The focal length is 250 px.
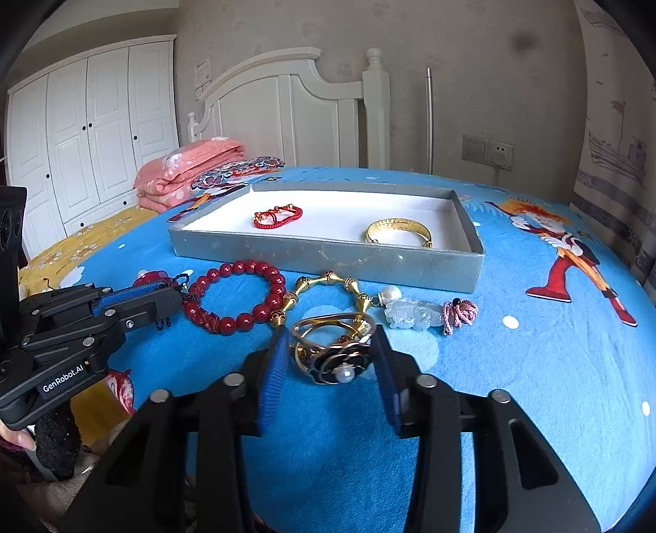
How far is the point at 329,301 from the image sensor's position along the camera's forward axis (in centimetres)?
17.2

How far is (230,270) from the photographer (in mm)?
202

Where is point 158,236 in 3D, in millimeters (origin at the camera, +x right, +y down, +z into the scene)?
(-253, -51, 309)

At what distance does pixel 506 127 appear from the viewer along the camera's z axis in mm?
553

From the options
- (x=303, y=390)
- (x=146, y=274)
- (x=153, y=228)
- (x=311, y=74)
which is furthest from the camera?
(x=311, y=74)

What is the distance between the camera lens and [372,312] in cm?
15.8

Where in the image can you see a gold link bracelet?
(324, 279)

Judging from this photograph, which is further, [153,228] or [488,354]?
[153,228]

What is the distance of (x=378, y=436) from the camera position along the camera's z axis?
9.1cm

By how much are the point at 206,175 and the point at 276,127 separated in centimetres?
46.1

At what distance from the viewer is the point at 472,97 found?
1.875ft

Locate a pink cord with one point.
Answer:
(460, 314)

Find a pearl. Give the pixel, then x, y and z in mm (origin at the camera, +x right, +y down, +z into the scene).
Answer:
(392, 293), at (39, 14, 155)

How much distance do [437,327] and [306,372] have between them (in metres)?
0.083

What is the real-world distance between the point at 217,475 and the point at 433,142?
0.853 meters

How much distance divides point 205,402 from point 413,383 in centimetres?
6.7

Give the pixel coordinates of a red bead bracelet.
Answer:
[238, 268]

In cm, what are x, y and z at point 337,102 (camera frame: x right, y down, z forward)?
(3.0, -64.6, 81.5)

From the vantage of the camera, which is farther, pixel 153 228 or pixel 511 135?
pixel 511 135

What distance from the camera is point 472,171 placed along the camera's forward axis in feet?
2.289

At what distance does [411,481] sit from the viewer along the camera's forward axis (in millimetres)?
70
